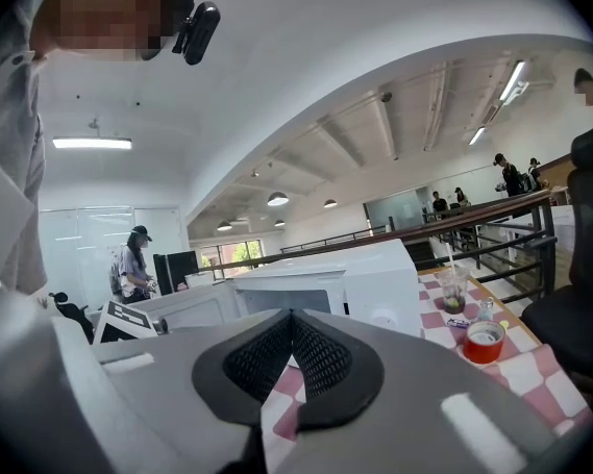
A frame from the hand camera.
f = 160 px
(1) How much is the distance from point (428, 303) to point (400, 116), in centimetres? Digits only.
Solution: 510.1
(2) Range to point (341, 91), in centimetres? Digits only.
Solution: 104.0
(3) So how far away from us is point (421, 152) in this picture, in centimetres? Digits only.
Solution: 465.2
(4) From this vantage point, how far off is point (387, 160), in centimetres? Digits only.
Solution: 542.9
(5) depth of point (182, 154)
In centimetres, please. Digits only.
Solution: 312.9
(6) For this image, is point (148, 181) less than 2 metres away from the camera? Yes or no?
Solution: no
